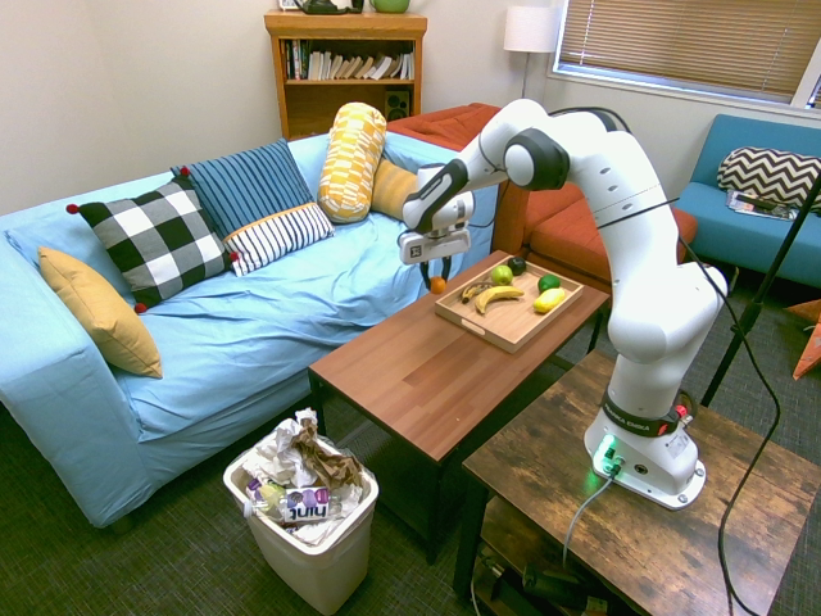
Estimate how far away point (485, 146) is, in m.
0.96
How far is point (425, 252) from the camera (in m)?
1.34
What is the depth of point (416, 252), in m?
1.33
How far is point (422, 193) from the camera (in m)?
1.11
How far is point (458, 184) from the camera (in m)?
1.02
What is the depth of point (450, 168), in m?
1.03
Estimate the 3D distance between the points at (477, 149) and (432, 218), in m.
0.20
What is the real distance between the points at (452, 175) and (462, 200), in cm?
16.3
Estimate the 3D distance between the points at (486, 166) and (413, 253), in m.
0.39
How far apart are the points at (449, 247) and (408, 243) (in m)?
0.12
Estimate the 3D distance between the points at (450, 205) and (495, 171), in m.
0.20
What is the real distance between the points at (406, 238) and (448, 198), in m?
0.28
